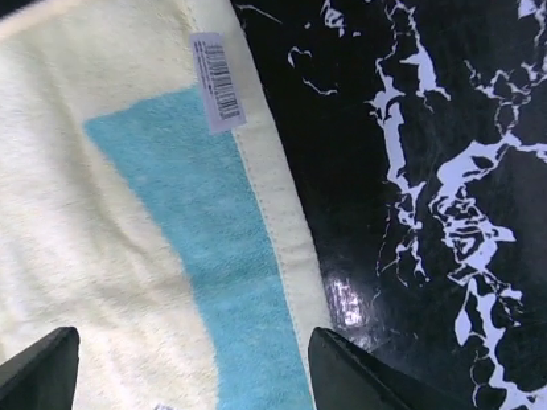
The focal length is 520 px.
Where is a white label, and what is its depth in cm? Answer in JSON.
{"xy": [223, 110], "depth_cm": 20.2}
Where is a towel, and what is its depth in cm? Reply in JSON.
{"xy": [74, 165], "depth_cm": 21.9}
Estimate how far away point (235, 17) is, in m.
0.189
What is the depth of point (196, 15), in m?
0.191
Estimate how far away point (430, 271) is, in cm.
21.2
